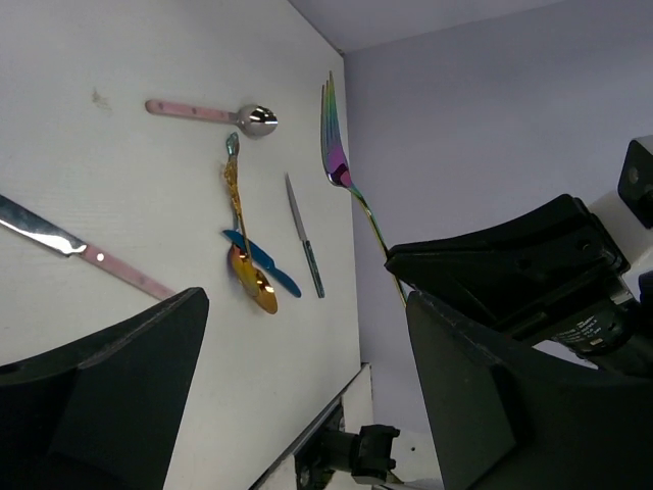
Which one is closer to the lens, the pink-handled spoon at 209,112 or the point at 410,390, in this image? It's the pink-handled spoon at 209,112.
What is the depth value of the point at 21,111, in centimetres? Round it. Estimated at 27 centimetres.
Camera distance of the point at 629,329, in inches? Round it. About 10 inches.
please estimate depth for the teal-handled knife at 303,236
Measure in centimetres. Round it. It's roughly 66 centimetres from the lens.
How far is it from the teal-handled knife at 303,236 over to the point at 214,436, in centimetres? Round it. Somewhere around 33 centimetres.
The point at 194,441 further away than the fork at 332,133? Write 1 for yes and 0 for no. 1
